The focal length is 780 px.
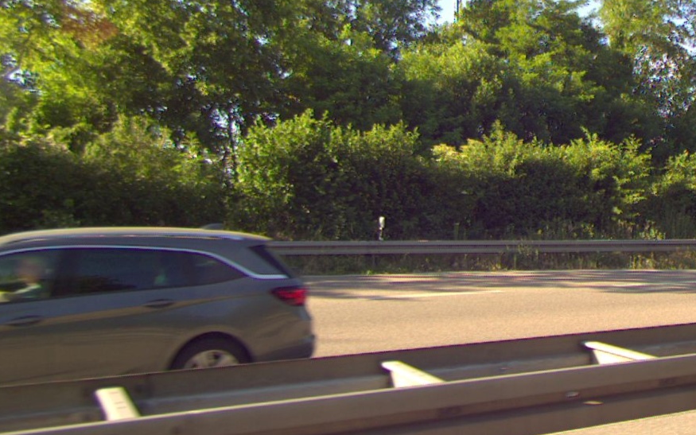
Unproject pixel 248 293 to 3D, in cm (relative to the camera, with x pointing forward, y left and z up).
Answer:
(706, 83, -63)

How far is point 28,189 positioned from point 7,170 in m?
0.56

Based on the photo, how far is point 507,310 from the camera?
12135 millimetres

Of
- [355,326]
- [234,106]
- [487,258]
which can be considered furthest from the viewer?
[234,106]

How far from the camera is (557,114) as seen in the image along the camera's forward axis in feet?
121

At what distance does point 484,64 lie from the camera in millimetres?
36361

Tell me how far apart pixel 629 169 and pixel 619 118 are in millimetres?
16777

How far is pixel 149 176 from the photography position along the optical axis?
19584mm

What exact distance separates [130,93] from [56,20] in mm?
10593

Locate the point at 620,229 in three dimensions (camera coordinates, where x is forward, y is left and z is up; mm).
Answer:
(22277, -8066, -352)

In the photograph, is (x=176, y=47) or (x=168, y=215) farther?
(x=176, y=47)

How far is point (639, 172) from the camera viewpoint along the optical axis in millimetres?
23862

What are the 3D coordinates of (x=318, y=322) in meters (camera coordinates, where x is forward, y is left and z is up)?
(7.15, 0.23, -0.89)

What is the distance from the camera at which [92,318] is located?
6.64 metres

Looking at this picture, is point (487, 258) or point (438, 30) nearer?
point (487, 258)

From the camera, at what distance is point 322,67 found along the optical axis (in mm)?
34321

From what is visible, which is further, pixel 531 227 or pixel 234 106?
pixel 234 106

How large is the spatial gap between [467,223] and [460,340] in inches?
498

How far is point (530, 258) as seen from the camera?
20.1 metres

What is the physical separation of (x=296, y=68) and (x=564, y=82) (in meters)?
13.5

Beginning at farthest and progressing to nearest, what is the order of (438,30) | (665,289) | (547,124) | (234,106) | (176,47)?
1. (438,30)
2. (547,124)
3. (234,106)
4. (176,47)
5. (665,289)

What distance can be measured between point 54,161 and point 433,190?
9398mm

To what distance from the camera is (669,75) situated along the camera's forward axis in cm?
5232
